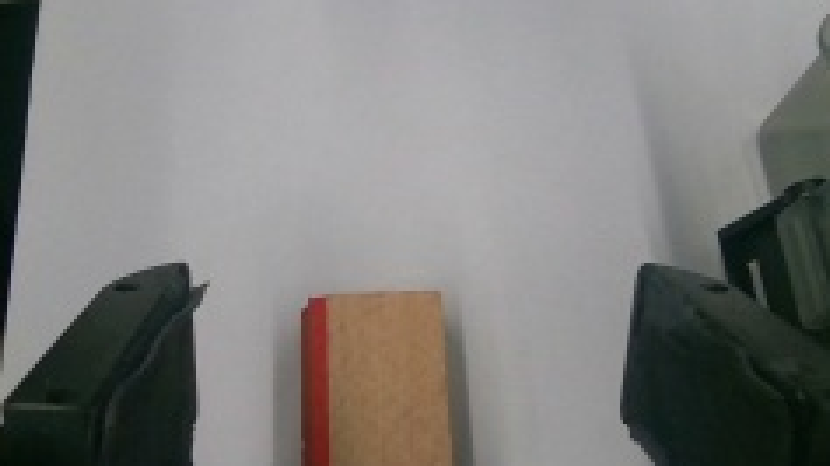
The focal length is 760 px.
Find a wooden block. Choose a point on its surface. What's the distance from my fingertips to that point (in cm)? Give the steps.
Where the fingertips would meet: at (409, 310), depth ≈ 11.2 cm
Wooden block: at (379, 436), depth ≈ 12.4 cm
Forward = object depth - fingertip depth = 12.4 - 11.2 = 1.2 cm
Right of the fingertips ≈ -0.4 cm
Down from the fingertips ≈ 2.1 cm
Straight-line distance = sqrt(forward^2 + right^2 + down^2) = sqrt(1.2^2 + (-0.4)^2 + 2.1^2) = 2.5 cm
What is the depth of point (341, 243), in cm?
15.3
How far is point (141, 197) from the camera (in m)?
0.159
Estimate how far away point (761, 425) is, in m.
0.071
